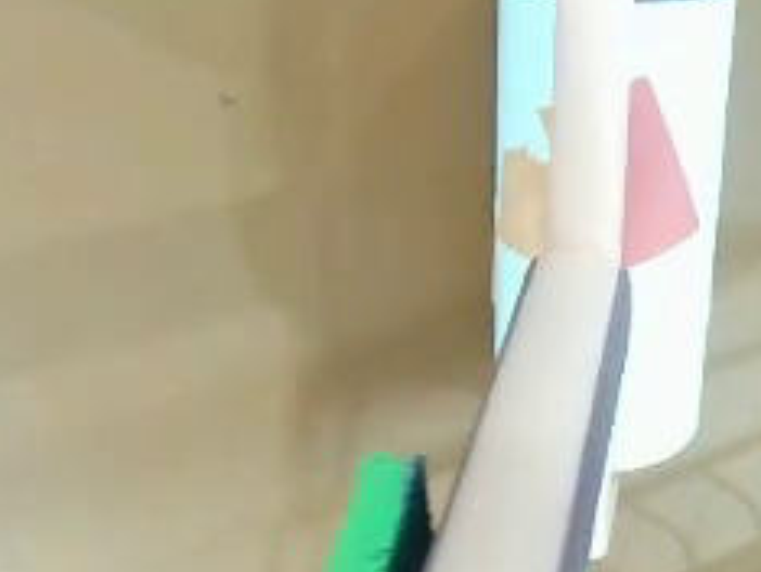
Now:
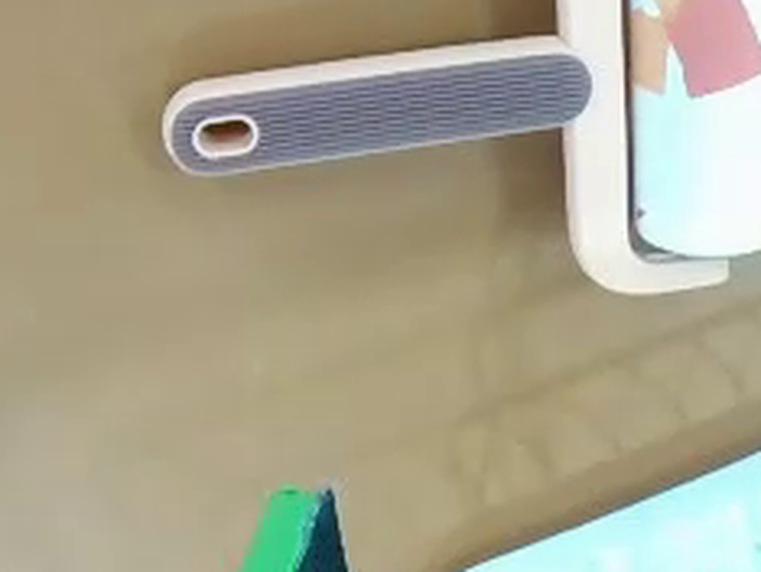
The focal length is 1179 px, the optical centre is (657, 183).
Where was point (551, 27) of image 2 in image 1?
moved
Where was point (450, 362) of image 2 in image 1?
out of view
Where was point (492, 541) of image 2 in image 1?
out of view
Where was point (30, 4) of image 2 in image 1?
out of view
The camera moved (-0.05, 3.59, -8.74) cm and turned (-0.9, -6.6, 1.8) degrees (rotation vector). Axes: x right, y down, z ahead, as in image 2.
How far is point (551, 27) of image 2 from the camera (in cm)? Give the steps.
Match in image 1: it moved, so can't triangulate
Depth by eye ≈ 32.9 cm
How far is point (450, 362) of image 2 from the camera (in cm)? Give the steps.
Match in image 1: out of view, so can't triangulate
Depth by eye ≈ 35.3 cm
